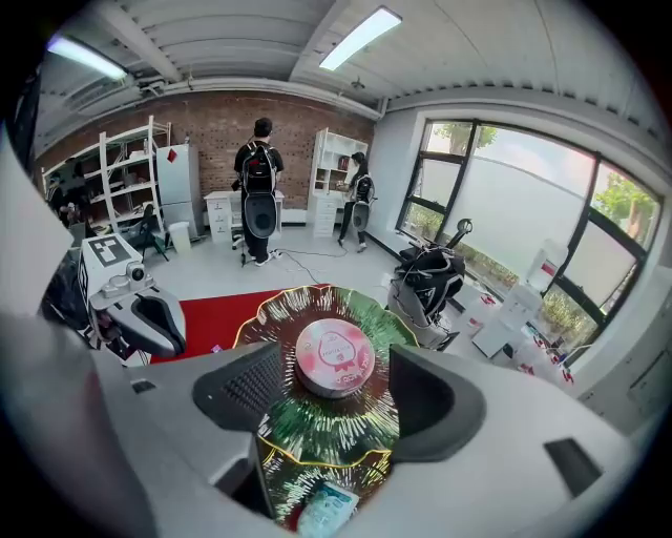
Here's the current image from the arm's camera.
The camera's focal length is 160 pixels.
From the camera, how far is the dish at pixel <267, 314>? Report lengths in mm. 148 mm
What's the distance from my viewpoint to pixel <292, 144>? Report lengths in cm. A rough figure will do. 243 cm
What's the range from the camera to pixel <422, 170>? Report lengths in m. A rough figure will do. 2.41 m
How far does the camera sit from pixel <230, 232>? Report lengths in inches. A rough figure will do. 89 in
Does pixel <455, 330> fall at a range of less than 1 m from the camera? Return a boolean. False
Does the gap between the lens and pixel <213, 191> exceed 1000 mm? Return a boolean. True
